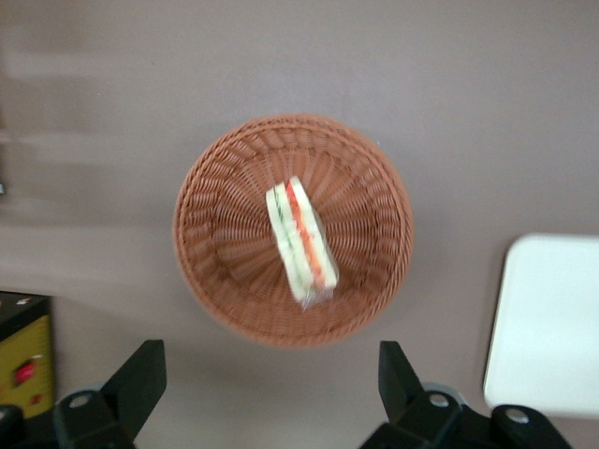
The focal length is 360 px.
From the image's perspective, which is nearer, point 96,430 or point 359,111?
point 96,430

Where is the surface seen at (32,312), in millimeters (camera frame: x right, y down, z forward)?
(-366, 113, 489)

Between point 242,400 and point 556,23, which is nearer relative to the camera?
point 556,23

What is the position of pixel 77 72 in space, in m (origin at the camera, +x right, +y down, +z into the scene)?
(-0.287, -0.201, 0.461)

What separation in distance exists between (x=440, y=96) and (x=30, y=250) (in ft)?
1.96

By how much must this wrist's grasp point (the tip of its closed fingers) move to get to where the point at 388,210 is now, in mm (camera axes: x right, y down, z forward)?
(119, -76, 284)

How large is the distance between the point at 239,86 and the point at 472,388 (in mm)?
546

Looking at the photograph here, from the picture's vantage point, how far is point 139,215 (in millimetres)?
499

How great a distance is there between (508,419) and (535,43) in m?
0.50

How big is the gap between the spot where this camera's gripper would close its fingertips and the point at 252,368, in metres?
0.42

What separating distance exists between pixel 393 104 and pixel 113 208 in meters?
0.40

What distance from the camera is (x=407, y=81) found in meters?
0.45

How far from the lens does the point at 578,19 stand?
17.13 inches

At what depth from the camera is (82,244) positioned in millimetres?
510

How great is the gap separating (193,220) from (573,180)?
49.8cm

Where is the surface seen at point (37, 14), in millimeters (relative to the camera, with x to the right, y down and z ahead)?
(-326, -266, 448)

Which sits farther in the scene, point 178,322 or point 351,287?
point 178,322

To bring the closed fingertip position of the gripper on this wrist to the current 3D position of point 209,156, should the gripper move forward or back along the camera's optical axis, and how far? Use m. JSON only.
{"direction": "forward", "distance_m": 0.259}

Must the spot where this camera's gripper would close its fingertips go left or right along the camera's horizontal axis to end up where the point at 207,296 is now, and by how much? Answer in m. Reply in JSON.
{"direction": "left", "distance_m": 0.110}

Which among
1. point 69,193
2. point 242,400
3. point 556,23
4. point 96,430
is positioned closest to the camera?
point 96,430

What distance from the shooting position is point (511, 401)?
1.779 feet

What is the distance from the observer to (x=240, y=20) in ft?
1.46

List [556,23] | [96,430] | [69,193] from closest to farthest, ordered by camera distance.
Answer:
[96,430] < [556,23] < [69,193]

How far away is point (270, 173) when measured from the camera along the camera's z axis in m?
0.47

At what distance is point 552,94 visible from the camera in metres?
0.45

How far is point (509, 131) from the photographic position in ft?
1.52

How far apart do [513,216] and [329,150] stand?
0.27 meters
